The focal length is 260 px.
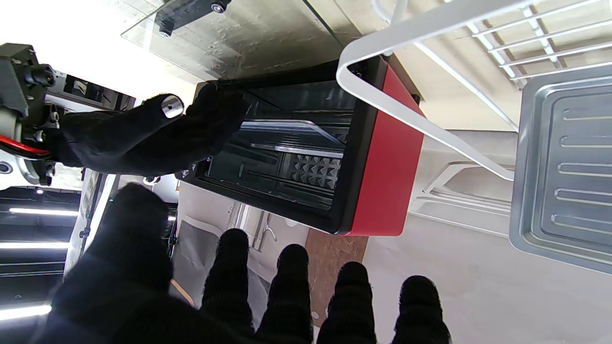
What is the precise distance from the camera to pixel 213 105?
0.848ft

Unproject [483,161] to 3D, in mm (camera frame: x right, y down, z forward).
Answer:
(178, -15, 243)

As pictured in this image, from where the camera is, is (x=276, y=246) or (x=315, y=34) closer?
(x=315, y=34)

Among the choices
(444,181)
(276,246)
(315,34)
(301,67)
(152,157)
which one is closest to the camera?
(152,157)

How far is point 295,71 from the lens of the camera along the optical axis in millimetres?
315

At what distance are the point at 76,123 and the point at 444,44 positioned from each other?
32.5cm

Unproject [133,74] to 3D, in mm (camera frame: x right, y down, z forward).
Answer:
(-333, -213, 537)

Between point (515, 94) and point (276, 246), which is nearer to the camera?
point (515, 94)

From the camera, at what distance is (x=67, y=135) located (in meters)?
0.21

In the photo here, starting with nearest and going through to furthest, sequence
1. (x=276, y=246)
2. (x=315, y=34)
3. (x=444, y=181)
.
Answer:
1. (x=315, y=34)
2. (x=444, y=181)
3. (x=276, y=246)

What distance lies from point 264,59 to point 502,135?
15.20 inches

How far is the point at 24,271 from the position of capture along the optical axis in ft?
10.01

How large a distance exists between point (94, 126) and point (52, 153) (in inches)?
2.63

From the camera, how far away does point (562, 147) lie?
8.56 inches

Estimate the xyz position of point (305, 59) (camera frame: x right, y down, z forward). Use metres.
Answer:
(0.014, -0.148, 0.328)

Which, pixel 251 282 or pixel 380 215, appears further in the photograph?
pixel 251 282

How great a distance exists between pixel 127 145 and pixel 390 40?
0.644 ft

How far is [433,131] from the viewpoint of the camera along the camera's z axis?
19.0 cm

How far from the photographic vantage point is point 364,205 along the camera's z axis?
0.819 feet

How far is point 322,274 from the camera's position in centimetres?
58.4

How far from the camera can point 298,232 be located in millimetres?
644

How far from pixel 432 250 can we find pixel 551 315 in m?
0.17

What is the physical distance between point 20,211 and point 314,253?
433.4cm
